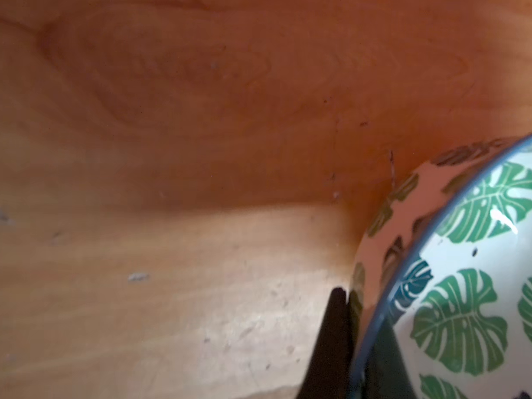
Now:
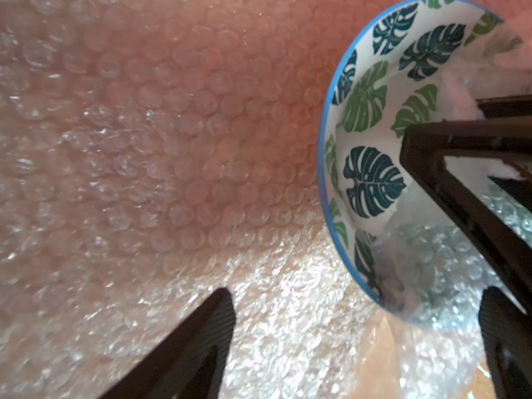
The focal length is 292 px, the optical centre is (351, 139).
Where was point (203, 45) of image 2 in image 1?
out of view
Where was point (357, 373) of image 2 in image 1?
out of view
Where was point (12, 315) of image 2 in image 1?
out of view
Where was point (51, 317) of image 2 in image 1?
out of view
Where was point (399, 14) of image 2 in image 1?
moved
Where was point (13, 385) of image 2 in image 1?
out of view
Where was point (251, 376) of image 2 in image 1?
out of view
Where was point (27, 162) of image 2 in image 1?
out of view
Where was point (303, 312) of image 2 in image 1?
out of view
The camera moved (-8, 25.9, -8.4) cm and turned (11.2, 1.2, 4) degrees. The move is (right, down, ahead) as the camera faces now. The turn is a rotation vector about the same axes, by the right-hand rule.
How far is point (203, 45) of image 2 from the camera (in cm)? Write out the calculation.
Same point in image 1: out of view, so can't triangulate
Estimated depth: about 13.2 cm
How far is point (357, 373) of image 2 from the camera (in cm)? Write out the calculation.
Same point in image 1: out of view, so can't triangulate
Estimated depth: about 15.5 cm
